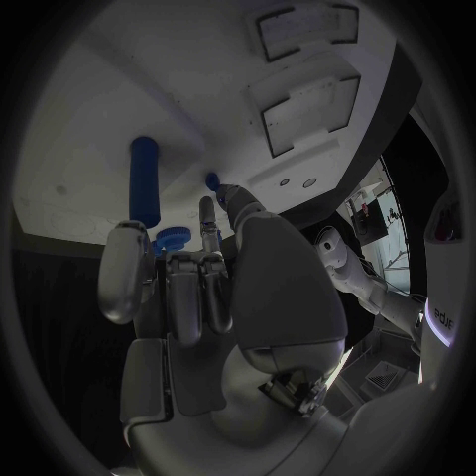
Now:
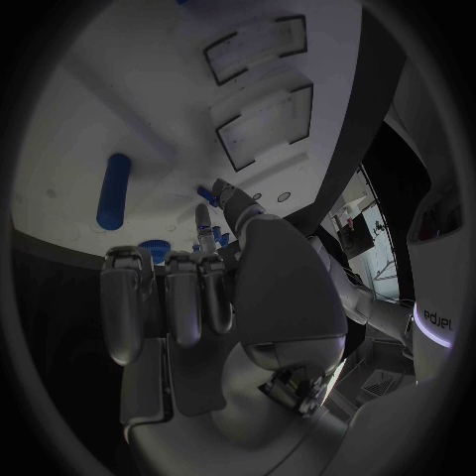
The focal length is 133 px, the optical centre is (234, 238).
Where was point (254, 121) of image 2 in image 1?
[292, 105]
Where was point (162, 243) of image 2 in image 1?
[182, 230]
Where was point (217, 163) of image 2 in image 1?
[251, 148]
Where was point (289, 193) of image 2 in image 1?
[315, 179]
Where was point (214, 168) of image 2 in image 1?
[247, 153]
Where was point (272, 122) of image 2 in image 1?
[310, 107]
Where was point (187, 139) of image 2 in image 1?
[221, 120]
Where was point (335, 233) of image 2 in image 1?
[349, 218]
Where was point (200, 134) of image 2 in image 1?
[235, 115]
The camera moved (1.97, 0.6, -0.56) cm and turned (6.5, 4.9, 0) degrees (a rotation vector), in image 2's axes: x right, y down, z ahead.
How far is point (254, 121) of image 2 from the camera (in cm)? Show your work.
In image 1: (292, 105)
Lens distortion: too large to triangulate
Depth by eye ≈ 9.0 cm
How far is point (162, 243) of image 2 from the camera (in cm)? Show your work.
In image 1: (182, 230)
Lens distortion: too large to triangulate
Depth by eye ≈ 20.0 cm
